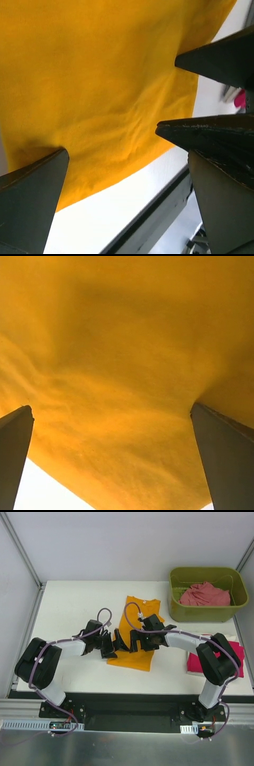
the shirt at (x=110, y=446) distance (gripper tips) - 6 cm
